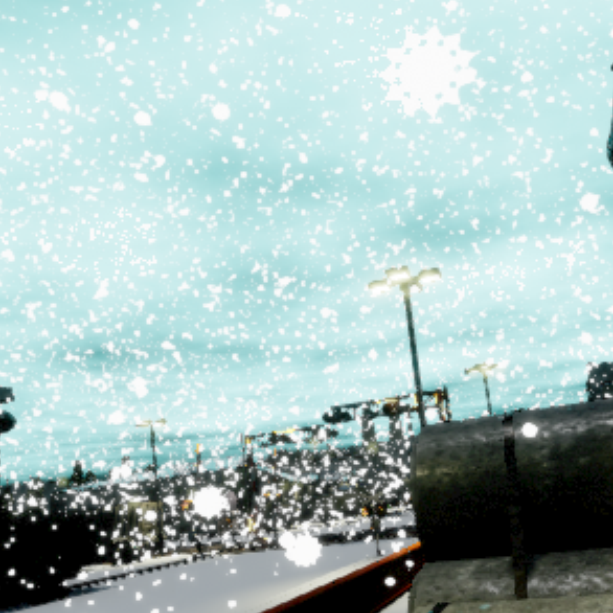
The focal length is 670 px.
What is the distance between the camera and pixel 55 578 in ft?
95.6

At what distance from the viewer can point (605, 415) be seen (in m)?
7.67

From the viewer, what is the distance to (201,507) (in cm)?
361

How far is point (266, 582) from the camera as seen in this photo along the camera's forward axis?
25.4 meters

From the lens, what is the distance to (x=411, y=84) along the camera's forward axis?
1364 millimetres

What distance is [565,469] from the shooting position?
7375mm

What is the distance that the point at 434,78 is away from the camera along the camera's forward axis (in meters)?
1.35

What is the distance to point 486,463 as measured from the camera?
778 centimetres
